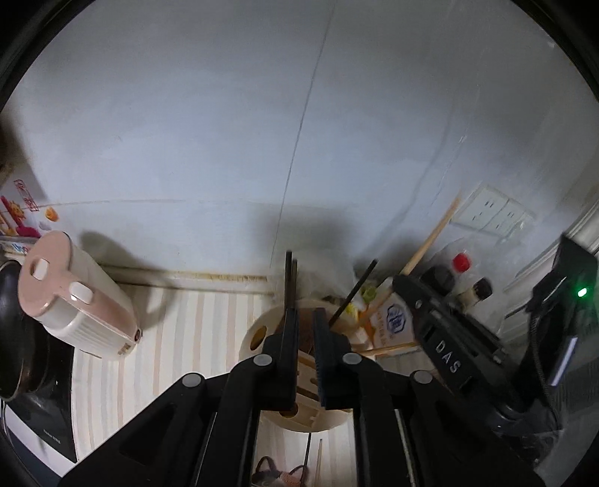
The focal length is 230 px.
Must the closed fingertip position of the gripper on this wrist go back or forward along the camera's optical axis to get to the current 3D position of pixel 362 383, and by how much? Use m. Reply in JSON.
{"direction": "back", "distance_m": 0.070}

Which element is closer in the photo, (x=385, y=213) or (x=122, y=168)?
(x=122, y=168)

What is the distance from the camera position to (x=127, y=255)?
328mm

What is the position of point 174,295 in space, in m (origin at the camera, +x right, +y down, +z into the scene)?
(-0.256, 0.080, 0.403)

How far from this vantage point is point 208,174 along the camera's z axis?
0.717ft

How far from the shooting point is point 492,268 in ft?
1.270

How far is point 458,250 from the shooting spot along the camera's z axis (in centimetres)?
35.6

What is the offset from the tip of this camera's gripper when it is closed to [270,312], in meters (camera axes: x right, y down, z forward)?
(-0.033, 0.024, 0.099)

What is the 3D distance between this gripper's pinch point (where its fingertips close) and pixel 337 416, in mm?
137

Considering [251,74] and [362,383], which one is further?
[251,74]

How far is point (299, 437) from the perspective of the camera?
12.16 inches

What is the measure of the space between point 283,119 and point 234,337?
361 mm

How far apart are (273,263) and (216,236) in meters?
0.110

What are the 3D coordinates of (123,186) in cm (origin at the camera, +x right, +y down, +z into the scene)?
(-21.7, -8.2, 20.7)

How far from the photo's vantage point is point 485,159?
0.672ft

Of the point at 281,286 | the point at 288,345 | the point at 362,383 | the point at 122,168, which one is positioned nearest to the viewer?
the point at 362,383

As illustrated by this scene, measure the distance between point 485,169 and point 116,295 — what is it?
1.823ft

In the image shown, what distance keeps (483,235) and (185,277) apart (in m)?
0.583

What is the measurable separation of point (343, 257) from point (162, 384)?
39.0cm

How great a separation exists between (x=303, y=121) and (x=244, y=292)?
0.341 metres

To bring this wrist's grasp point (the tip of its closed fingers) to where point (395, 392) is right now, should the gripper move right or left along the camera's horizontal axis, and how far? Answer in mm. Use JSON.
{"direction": "right", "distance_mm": 31}

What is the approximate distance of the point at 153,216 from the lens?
10.20 inches

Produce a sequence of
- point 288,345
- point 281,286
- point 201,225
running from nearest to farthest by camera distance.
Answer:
point 288,345
point 201,225
point 281,286

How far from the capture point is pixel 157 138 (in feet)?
0.556

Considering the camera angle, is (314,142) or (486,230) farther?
(486,230)

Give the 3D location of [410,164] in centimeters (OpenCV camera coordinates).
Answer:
(11.9, -10.1, 22.3)

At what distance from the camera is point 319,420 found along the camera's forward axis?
0.582 ft
